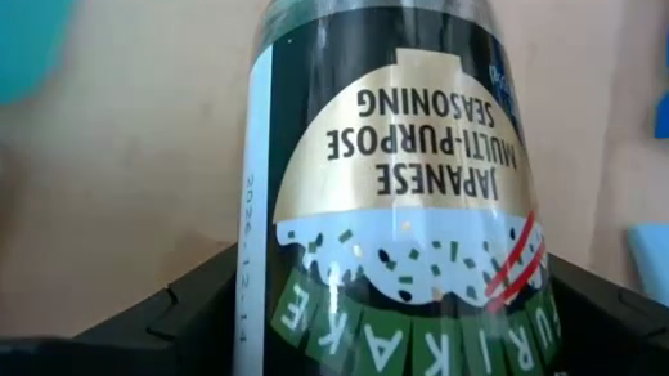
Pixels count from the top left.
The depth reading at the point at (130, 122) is 11.9 centimeters.
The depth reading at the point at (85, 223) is 11.5 centimeters.
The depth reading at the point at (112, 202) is 11.7 centimeters.
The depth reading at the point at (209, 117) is 12.2 centimeters.
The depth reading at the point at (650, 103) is 13.9 centimeters.
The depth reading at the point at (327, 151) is 6.6 centimeters.
